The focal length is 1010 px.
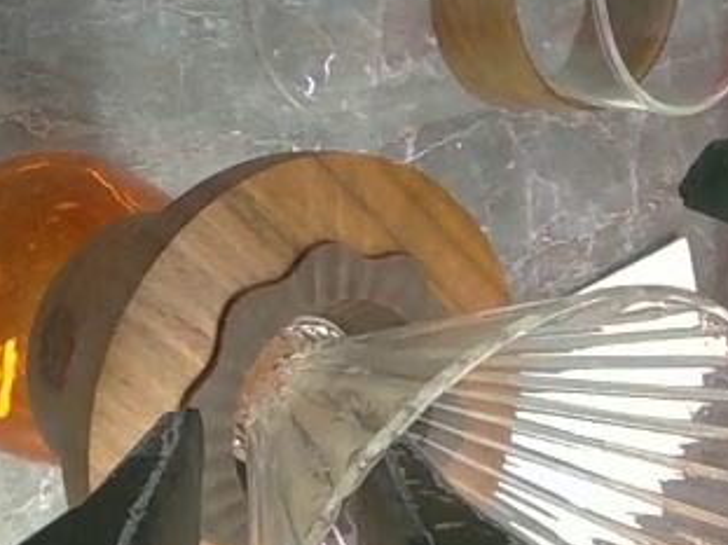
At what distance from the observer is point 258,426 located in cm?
17.7

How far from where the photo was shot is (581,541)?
17.9 centimetres

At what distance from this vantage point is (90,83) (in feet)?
0.97

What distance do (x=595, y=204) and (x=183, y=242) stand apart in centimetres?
31.8

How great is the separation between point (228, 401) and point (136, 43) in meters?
0.17

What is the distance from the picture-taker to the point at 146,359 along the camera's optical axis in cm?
16.3

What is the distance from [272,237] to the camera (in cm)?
17.5

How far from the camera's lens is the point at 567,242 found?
1.457ft

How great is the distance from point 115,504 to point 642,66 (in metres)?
0.23

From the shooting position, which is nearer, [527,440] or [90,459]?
[90,459]

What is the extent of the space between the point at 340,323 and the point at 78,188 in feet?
0.45

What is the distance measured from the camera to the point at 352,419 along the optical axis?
14.0cm

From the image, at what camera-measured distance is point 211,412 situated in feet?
0.56

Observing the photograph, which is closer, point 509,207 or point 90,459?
point 90,459

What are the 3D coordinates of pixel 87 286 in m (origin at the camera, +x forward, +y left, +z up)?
(0.203, 0.057, -0.003)

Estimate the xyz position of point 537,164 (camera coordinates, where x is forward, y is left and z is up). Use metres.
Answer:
(0.426, -0.070, 0.044)

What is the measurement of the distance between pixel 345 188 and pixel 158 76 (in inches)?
5.81

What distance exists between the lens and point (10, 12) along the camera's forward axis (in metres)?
0.28

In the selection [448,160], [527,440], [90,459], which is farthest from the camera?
[448,160]

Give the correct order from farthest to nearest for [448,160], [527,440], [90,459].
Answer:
[448,160]
[527,440]
[90,459]

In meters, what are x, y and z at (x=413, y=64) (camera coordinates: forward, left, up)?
(0.374, -0.017, 0.076)

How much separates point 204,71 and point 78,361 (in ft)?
0.56
